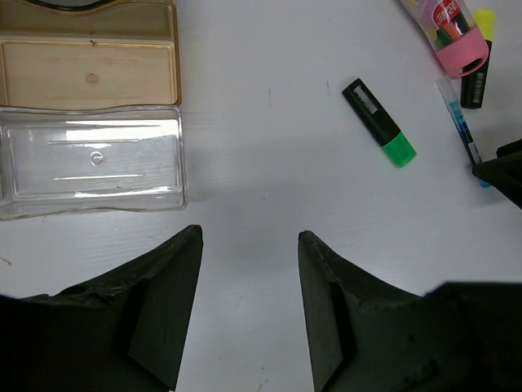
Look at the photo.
From the end effector fingertips to the yellow-ended highlighter at (477, 69) it is 36.0 cm.
The TCP must translate sideways to align with the pink tube at (449, 29), by 19.6 cm to the right.
Aligning the TCP with the blue pen at (464, 130) requires a shift to the right.
